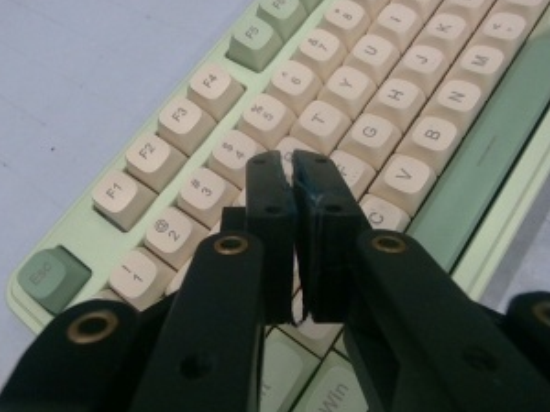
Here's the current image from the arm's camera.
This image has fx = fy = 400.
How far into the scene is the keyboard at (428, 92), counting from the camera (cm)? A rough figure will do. ~15 cm
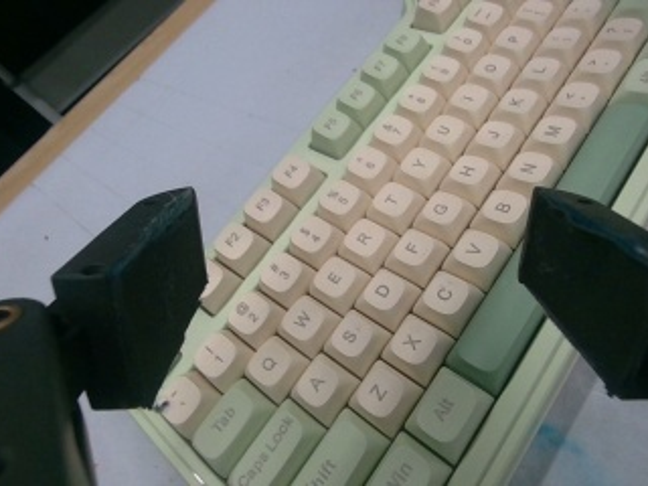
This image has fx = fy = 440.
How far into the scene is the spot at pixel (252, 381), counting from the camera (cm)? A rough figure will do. ~16 cm
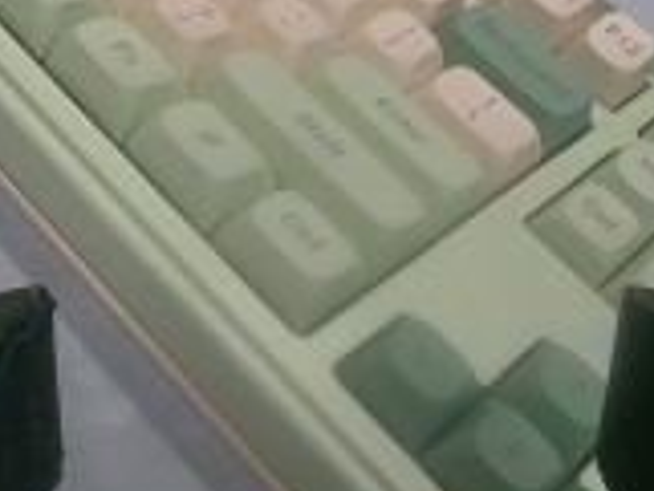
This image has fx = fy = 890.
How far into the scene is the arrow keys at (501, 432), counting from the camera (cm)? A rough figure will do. ~14 cm
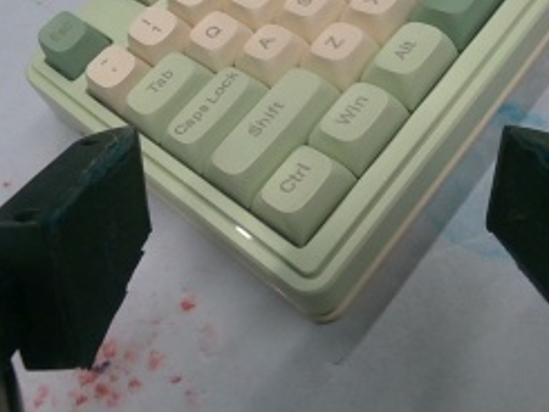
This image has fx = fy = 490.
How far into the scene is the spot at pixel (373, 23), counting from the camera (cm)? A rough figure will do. ~14 cm
